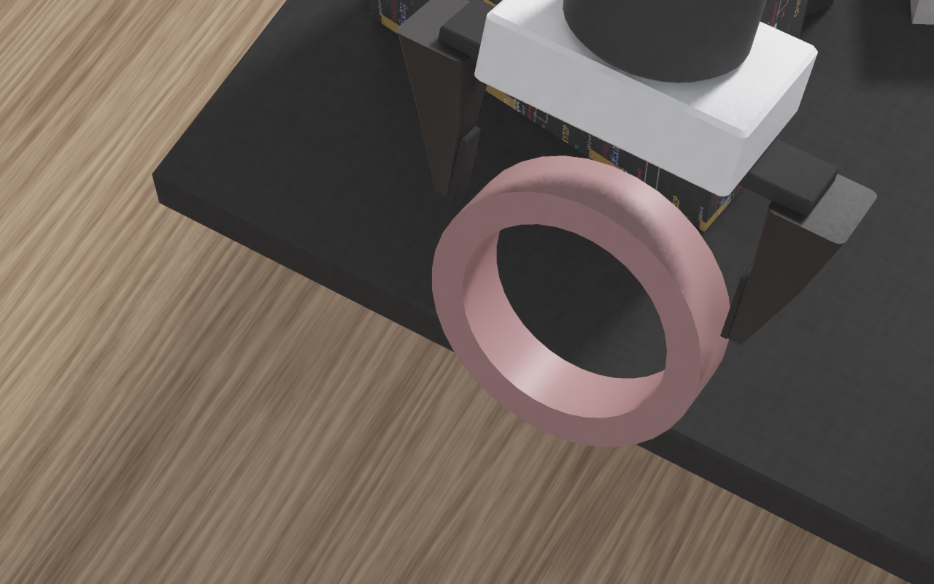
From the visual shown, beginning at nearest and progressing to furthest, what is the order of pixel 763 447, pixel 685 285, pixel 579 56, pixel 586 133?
1. pixel 579 56
2. pixel 685 285
3. pixel 763 447
4. pixel 586 133

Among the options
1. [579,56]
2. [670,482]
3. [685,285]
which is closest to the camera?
[579,56]

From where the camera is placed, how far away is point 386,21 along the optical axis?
99.7 centimetres

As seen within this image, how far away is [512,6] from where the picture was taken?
0.595 meters

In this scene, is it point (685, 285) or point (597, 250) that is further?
point (597, 250)

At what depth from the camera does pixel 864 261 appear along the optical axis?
3.060 ft

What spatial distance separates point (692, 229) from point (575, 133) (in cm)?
31.4

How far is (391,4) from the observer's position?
38.62 inches

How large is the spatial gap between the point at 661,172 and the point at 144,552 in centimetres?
83.2

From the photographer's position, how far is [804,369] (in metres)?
0.905

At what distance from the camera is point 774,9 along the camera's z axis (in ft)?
2.713

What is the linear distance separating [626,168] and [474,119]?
0.297 meters

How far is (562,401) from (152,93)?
1.230 m

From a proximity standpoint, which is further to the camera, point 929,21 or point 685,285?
point 929,21

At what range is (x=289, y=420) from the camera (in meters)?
1.691

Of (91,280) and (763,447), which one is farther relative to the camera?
(91,280)

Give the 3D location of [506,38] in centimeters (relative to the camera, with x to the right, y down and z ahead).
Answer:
(1.1, -7.5, 59.1)

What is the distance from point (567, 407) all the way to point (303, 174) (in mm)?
307

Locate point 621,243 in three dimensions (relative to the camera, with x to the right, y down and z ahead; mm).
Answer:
(49, -15, 634)

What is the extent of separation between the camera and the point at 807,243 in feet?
1.951

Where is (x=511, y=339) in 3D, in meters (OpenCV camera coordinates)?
(0.015, 0.017, 0.702)

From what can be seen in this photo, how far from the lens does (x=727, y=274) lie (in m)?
0.930

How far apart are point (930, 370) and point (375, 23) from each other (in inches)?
12.64
